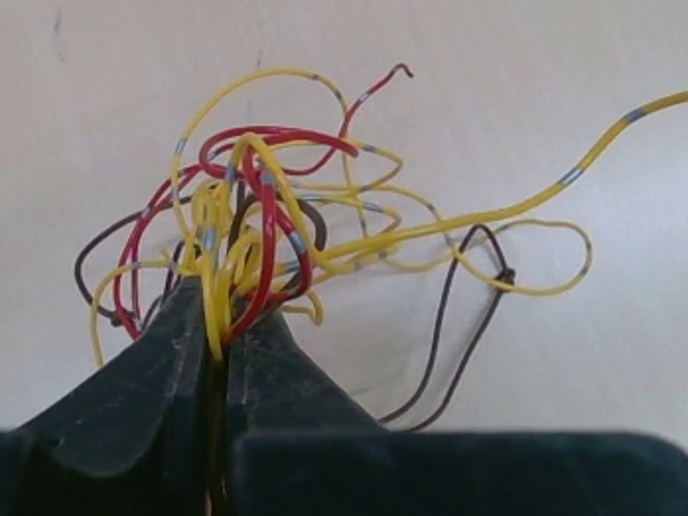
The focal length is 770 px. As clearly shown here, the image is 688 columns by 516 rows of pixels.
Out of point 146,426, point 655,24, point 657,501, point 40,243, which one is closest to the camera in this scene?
point 657,501

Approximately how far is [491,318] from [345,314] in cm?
5.0

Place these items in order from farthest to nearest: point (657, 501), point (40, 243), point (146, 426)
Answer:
point (40, 243)
point (146, 426)
point (657, 501)

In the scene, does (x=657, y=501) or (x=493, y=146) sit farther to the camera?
(x=493, y=146)

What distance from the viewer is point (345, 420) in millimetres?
83

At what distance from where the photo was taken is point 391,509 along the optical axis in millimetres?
33

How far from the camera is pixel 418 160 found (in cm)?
28.2

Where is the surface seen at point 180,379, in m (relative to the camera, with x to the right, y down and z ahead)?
(-0.020, 0.015, 0.093)

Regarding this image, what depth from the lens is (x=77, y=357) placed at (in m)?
0.265

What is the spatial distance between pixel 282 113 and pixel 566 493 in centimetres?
25.7

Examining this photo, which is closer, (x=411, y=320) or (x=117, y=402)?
(x=117, y=402)

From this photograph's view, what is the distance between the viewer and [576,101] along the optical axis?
288 millimetres

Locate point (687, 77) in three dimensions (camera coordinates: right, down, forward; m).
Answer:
(0.124, -0.066, 0.291)

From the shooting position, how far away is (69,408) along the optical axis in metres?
0.084

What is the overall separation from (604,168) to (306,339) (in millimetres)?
122

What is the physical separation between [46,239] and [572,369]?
0.623 ft

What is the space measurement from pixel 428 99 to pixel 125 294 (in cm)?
13.1

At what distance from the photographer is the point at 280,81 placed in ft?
0.929

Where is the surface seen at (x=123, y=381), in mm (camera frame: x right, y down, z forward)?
(-27, 15, 92)

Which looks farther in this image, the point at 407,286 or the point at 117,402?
the point at 407,286

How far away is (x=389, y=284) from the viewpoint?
275 mm

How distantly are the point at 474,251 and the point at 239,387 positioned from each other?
7.71 inches

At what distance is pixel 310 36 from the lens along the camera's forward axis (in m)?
0.286
